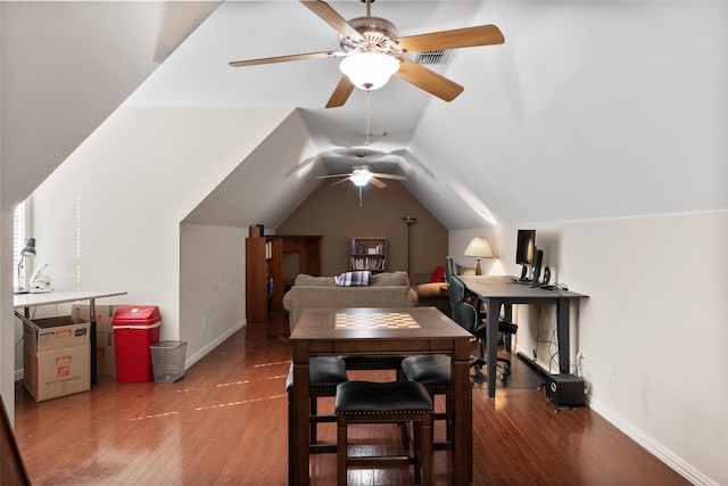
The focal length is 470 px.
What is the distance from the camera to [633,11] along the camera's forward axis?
6.81ft

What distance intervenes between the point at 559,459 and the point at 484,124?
268cm

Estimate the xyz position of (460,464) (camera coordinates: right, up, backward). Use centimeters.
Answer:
(49, -113, -240)

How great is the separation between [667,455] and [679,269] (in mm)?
1125

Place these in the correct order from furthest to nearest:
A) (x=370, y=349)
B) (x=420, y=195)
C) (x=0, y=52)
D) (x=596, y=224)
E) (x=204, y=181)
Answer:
1. (x=420, y=195)
2. (x=204, y=181)
3. (x=596, y=224)
4. (x=370, y=349)
5. (x=0, y=52)

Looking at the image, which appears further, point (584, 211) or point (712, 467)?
point (584, 211)

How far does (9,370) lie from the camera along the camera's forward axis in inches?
91.2

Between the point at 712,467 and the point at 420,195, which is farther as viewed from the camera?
the point at 420,195

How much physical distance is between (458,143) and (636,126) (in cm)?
257

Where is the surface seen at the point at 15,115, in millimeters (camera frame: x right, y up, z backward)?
(-1385, 506, -1873)

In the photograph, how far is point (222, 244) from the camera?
621 centimetres

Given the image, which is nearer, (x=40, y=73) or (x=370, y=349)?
(x=40, y=73)

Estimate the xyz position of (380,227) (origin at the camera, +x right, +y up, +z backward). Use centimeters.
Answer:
(36, 34, -1017)

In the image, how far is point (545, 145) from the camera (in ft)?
11.7

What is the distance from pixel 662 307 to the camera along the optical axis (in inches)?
115

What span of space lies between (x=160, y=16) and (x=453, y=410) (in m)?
2.32

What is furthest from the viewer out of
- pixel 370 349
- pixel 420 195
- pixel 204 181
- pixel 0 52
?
pixel 420 195

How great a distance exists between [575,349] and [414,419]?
243 cm

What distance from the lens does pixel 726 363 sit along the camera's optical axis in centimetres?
240

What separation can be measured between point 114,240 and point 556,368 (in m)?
4.53

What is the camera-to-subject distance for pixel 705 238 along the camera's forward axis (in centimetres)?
254

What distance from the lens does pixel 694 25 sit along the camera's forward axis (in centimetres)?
188

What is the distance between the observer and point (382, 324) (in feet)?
8.98
